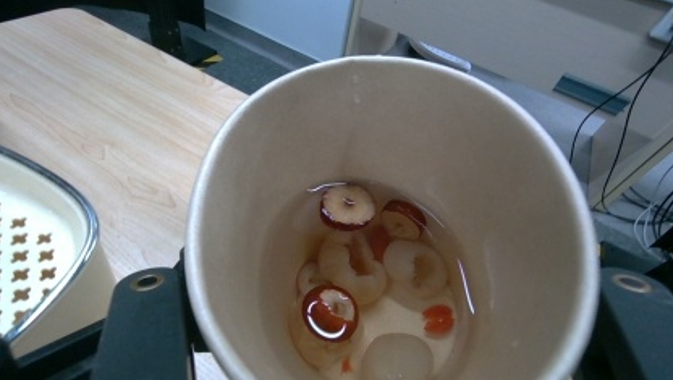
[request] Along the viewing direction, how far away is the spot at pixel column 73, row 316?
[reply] Maybe 15.6 centimeters.
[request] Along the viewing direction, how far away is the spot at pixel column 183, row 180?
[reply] Maybe 35.4 centimeters.
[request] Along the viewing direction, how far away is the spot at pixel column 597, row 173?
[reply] Maybe 137.4 centimeters.
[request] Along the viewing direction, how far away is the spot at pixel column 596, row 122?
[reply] Maybe 178.3 centimeters.
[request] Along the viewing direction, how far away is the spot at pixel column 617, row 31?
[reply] Maybe 101.9 centimeters.
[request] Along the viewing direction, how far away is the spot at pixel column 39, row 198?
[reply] Maybe 18.6 centimeters.
